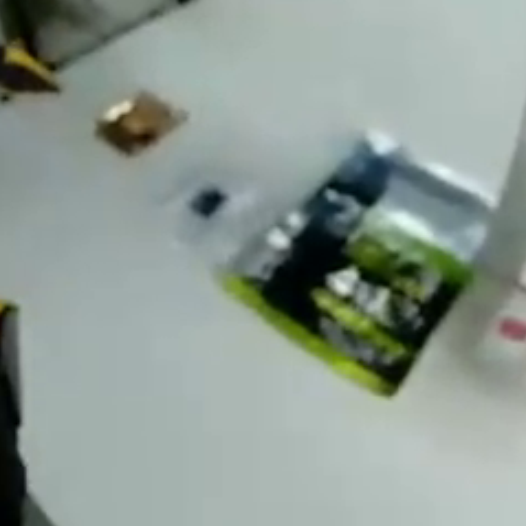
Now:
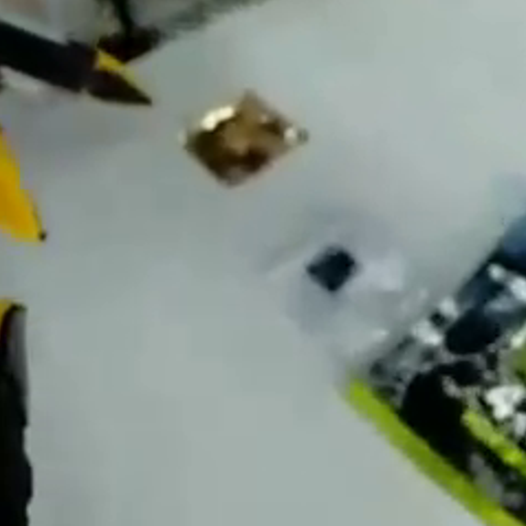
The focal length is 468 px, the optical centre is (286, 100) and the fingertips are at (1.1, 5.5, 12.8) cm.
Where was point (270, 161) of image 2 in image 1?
[160, 137]
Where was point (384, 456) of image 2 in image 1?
[252, 329]
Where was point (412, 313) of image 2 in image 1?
[266, 225]
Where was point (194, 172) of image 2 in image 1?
[99, 150]
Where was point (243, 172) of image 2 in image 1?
[138, 146]
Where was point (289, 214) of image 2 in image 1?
[175, 171]
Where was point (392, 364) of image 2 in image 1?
[254, 261]
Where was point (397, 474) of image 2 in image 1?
[263, 342]
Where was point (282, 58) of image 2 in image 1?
[171, 60]
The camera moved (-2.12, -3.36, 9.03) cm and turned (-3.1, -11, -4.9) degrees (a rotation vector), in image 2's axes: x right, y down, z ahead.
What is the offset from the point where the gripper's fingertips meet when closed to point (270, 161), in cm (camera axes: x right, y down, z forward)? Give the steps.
Match in image 1: (160, 137)
Lens distortion: small
With the camera's turn undone = (160, 137) rotated by (3.1, 11, 4.9) degrees = (251, 104)
Shift in y = 104 - 161 = -57 px
Pixels from centre = 104 - 100 = 4 px
Depth = (focal length × move down - pixels from centre × move ahead) / shift = (468 × (-3.36) - 4 × 9.03) / (-57) = (-1572.48 - 36.12) / (-57) = -1608.6 / (-57) = 28.2 cm
Right of the camera = (x - centre x) × depth / focal length = (270 - 286) × 28.2 / 468 = -1.0 cm
Down from the camera = (y - centre y) × depth / focal length = (161 - 100) × 28.2 / 468 = 3.7 cm
Offset = (right, down, depth) - fingertips = (-1.0, 3.7, 28.2) - (1.1, 5.5, 12.8) = (-2.1, -1.8, 15.4) cm
If I closed now, would that point be between the fingertips? no
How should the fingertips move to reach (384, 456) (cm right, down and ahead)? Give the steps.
Match in image 1: (252, 329)
Lens distortion: too large to triangulate
Depth ≈ 14.5 cm
Right of the camera ≈ 3.9 cm
Down from the camera ≈ 14.4 cm
Offset = (right, down, depth) - fingertips = (3.9, 14.4, 14.5) - (1.1, 5.5, 12.8) = (2.8, 8.9, 1.7) cm
If I closed now, would that point be between the fingertips? no
